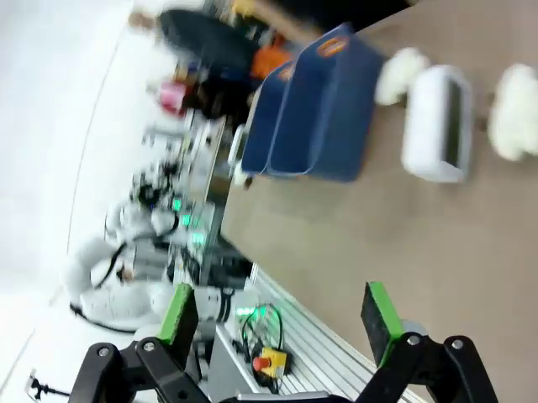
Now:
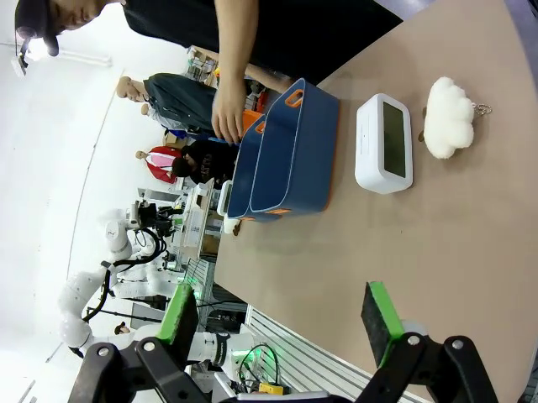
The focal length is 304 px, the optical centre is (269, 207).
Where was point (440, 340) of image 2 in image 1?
hidden
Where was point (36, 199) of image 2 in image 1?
[42, 137]
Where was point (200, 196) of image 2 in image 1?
[209, 139]
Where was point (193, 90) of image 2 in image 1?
[209, 27]
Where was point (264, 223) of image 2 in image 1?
[282, 181]
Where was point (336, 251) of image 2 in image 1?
[365, 232]
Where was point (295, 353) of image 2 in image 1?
[301, 320]
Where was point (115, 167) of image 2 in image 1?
[123, 104]
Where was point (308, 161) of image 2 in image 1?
[343, 126]
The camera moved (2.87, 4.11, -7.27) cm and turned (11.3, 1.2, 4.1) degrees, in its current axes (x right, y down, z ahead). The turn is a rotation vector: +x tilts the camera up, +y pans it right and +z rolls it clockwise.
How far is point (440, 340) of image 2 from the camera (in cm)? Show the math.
In image 1: hidden, so can't triangulate
Estimated depth ~ 28.9 cm
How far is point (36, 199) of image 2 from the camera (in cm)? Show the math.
In image 1: (42, 137)
Lens distortion: too large to triangulate
Estimated depth ~ 419.8 cm
